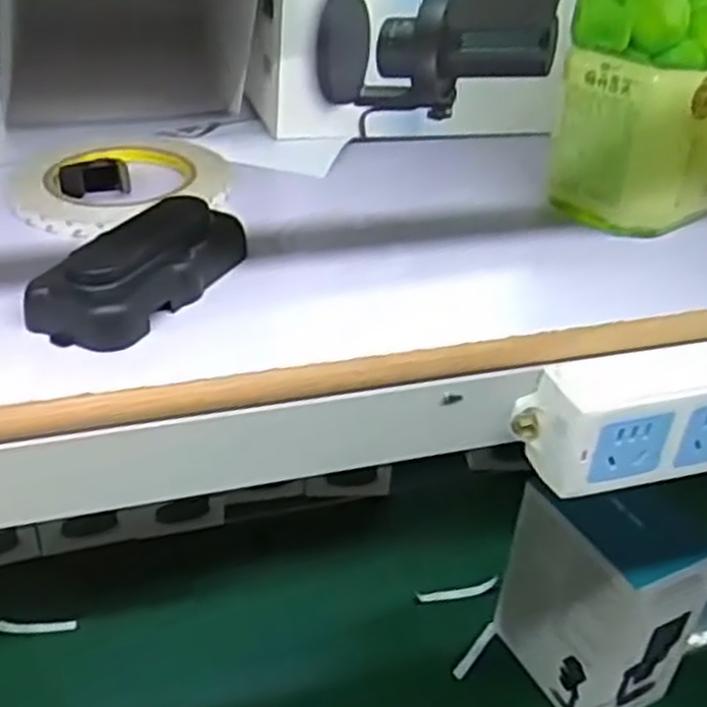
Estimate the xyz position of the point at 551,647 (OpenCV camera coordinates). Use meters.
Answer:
(0.200, 0.299, 0.863)

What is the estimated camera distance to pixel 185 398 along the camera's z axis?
0.997ft

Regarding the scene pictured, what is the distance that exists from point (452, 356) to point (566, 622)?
1.952 ft

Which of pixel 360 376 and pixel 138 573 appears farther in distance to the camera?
pixel 138 573

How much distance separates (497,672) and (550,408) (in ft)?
2.360

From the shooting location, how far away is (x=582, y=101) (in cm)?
40.5

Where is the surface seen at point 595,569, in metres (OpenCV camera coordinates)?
(0.222, 0.198, 0.781)

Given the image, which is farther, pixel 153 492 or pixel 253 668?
pixel 253 668

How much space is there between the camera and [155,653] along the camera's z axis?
1.126 meters

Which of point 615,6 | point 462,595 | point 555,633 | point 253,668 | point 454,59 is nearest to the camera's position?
point 615,6

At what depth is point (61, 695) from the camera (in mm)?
1094

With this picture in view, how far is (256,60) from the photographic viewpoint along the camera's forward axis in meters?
0.508

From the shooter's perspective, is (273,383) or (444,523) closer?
(273,383)

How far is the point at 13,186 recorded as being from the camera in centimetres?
42.3

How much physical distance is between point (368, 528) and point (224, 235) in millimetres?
790

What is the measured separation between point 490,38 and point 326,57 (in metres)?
0.104

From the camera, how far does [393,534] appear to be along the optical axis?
108.6cm

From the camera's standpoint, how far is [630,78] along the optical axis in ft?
1.258

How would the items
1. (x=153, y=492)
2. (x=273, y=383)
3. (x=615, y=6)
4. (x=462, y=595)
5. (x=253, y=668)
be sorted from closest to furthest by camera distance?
(x=273, y=383), (x=615, y=6), (x=153, y=492), (x=462, y=595), (x=253, y=668)

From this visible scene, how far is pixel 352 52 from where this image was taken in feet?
1.577

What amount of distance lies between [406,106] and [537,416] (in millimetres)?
241

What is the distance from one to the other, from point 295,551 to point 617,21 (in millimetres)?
886

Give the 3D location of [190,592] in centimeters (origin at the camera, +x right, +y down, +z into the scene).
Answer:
(-23.0, 33.4, 113.8)
